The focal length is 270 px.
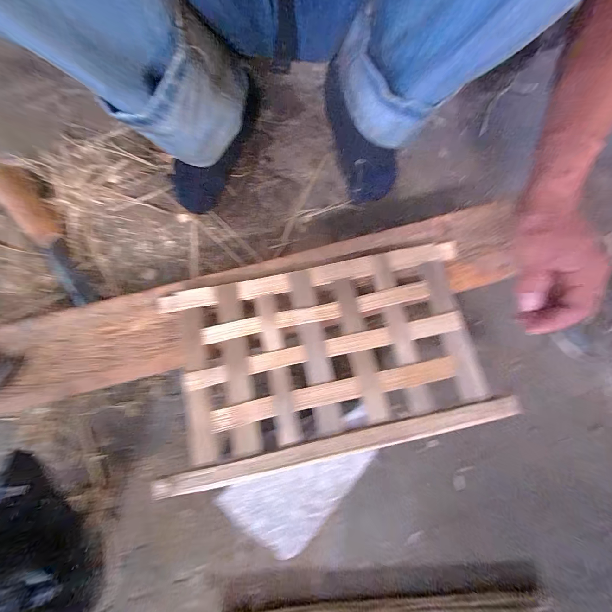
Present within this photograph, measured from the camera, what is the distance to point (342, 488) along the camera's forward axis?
0.317 meters

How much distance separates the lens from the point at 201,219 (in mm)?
427

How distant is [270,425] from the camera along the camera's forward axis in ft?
1.051

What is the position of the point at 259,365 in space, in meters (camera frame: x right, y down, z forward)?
(-0.057, 0.074, 0.334)

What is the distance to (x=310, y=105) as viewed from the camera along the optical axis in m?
0.471

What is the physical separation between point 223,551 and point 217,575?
29 mm

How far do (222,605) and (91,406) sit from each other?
31.1 centimetres

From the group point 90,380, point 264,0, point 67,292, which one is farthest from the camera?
point 67,292

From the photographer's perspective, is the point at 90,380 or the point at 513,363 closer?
the point at 90,380

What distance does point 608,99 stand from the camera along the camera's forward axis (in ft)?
0.745

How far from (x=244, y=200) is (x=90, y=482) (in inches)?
17.99

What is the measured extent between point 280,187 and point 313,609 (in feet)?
1.918

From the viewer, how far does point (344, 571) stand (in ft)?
1.152

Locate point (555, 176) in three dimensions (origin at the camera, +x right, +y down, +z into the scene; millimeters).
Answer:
(228, -118, 248)

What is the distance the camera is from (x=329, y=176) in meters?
0.442

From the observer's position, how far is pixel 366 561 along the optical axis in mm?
354

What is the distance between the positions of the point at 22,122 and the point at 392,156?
0.630 m

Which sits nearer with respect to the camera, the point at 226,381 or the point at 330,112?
the point at 226,381

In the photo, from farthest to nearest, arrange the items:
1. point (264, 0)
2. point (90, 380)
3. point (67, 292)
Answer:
point (67, 292) → point (90, 380) → point (264, 0)

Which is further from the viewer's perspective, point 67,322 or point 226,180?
point 226,180

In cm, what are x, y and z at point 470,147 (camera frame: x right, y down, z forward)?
(27.7, -26.7, 45.6)

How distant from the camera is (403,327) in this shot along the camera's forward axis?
0.353 meters

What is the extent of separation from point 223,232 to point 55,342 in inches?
10.49
